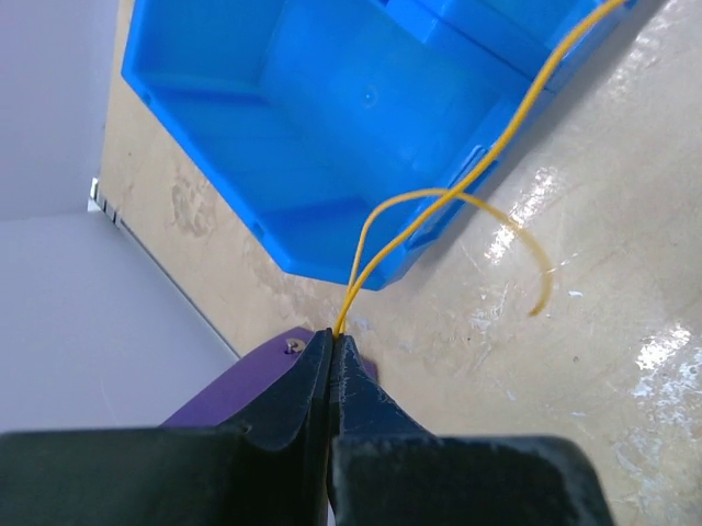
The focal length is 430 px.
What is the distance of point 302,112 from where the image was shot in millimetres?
352

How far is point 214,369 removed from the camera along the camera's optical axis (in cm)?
53.2

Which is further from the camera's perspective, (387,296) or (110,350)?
(110,350)

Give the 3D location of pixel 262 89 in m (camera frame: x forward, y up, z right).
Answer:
(0.371, 0.155, -0.083)

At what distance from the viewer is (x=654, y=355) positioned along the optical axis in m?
0.245

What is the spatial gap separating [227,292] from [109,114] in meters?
0.293

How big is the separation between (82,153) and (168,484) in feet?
2.290

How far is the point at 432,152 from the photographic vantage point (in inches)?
11.63

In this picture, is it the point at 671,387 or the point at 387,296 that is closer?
the point at 671,387

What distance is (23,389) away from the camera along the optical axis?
1.393 ft

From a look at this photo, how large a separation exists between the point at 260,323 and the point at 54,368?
22.8 centimetres

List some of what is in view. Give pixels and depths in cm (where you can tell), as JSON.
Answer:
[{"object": "blue bin", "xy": [329, 121], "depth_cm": 33.9}, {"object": "yellow wire", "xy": [433, 194]}]

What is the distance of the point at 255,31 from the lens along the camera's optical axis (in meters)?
0.338

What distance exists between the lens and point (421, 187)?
1.004 feet

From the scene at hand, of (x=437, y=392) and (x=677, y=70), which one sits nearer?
(x=677, y=70)

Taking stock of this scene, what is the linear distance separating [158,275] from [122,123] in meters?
0.201

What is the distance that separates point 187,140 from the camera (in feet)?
0.909

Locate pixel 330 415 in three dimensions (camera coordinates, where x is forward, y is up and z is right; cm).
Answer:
(7.8, -2.7, -0.5)
